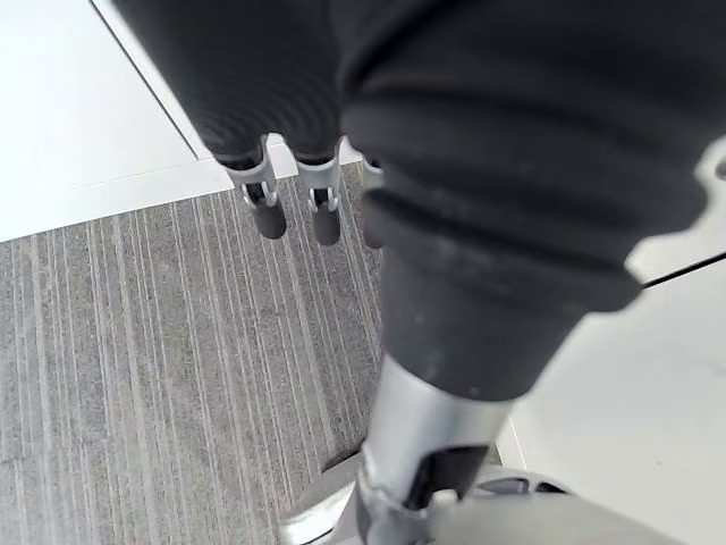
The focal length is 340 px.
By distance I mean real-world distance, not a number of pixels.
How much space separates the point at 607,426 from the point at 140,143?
26.79 inches

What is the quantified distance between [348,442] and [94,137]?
57.0cm

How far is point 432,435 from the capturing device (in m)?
0.070

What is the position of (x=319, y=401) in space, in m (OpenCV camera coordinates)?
(-0.087, 0.191, 0.552)

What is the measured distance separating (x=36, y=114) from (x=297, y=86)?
0.538 meters

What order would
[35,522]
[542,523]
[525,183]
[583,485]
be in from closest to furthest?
[525,183], [542,523], [583,485], [35,522]

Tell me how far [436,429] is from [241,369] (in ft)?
1.798

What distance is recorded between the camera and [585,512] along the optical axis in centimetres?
11.8

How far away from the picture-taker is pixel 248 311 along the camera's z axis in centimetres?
57.7

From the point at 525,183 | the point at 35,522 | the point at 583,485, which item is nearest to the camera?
the point at 525,183

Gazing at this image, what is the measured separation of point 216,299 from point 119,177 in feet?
0.796

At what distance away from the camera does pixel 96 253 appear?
0.587m

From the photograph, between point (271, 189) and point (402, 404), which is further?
point (271, 189)

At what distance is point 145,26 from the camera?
6.5cm

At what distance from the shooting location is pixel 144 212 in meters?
0.610

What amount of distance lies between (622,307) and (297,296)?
55.4cm

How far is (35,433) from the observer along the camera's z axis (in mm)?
535

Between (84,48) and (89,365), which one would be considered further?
(89,365)

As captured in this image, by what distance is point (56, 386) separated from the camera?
1.785 ft

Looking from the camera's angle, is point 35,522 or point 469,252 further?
point 35,522

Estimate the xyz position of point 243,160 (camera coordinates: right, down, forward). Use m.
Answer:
(-0.049, -0.045, 0.129)

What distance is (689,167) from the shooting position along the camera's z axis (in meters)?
0.052

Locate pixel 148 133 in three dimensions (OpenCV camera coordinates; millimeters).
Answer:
(-315, -207, 481)
